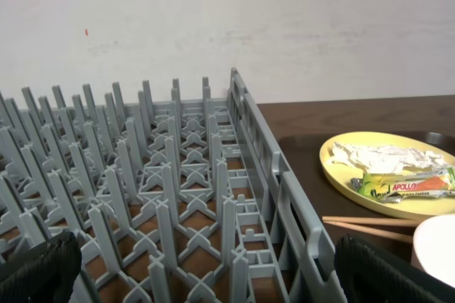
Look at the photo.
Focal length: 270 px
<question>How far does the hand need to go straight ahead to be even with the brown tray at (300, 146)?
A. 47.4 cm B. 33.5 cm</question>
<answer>B. 33.5 cm</answer>
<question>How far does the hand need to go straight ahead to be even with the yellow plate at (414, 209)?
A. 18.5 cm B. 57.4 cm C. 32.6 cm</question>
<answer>A. 18.5 cm</answer>
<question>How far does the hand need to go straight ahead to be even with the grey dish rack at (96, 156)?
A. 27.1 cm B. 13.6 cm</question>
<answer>A. 27.1 cm</answer>
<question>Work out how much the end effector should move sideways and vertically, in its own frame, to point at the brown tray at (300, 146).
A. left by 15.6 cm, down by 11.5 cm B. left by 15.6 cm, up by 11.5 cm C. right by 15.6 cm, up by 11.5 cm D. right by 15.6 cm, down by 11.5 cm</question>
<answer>D. right by 15.6 cm, down by 11.5 cm</answer>
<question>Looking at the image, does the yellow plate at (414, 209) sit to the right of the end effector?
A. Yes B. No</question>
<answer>A. Yes</answer>
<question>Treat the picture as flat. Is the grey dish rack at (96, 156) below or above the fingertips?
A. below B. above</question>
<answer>B. above</answer>
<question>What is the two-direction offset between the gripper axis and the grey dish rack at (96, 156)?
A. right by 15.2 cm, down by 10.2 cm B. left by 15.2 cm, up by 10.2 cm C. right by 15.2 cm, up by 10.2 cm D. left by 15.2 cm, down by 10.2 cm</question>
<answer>D. left by 15.2 cm, down by 10.2 cm</answer>
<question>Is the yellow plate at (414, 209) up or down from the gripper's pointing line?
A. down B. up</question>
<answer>A. down</answer>
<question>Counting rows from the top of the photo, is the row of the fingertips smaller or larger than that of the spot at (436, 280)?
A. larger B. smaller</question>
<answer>B. smaller</answer>
